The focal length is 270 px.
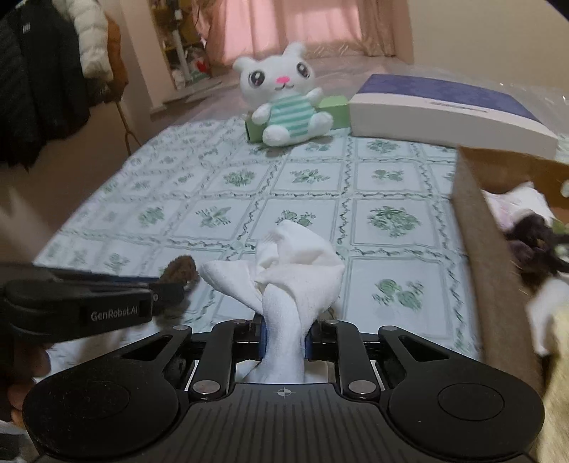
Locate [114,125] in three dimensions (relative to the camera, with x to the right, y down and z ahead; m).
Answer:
(-0.932, -0.661, 1.144)

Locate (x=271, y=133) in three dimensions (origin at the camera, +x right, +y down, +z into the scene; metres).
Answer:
(-0.018, -0.166, 0.370)

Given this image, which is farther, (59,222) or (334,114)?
(59,222)

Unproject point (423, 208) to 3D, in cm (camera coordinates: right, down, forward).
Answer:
(14.5, -3.9, 24.7)

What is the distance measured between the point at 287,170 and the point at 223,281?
9.75 inches

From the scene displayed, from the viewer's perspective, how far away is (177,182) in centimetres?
38.8

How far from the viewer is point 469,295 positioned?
16.9cm

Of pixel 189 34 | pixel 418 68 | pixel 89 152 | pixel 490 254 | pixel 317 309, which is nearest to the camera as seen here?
pixel 317 309

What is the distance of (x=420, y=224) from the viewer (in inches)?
9.14

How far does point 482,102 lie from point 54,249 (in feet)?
2.568

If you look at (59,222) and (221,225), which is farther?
(59,222)

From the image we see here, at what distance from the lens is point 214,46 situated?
1.581m

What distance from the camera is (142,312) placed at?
4.92 inches

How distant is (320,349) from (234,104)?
2.450 ft

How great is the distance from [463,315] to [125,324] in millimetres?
217

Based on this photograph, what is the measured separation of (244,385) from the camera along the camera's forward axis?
0.062 meters

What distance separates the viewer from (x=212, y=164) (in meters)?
0.407

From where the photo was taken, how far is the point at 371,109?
0.351m

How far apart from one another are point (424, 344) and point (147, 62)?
1805 mm

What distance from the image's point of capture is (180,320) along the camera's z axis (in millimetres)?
205

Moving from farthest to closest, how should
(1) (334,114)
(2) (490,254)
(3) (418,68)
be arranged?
(3) (418,68)
(1) (334,114)
(2) (490,254)

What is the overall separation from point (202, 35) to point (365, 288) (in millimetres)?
2241

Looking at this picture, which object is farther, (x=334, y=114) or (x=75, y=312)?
(x=334, y=114)
